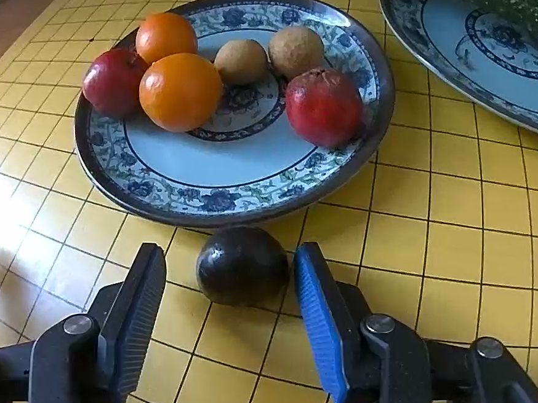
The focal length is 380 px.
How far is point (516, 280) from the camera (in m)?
0.10
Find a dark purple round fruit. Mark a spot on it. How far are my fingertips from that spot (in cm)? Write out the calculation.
Where the fingertips would meet: pixel (235, 259), depth ≈ 12.9 cm
Dark purple round fruit: pixel (242, 265), depth ≈ 10.7 cm
Ahead = object depth - fingertip depth = 10.7 - 12.9 = -2.2 cm
Right of the fingertips ≈ 0.2 cm
Down from the fingertips ≈ -0.4 cm
Distance = √(ahead² + right² + down²) = √((-2.2)² + 0.2² + (-0.4)²) = 2.2 cm
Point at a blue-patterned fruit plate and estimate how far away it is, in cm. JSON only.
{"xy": [242, 168], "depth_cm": 15.0}
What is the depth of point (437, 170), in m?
0.14
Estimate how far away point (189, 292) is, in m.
0.13
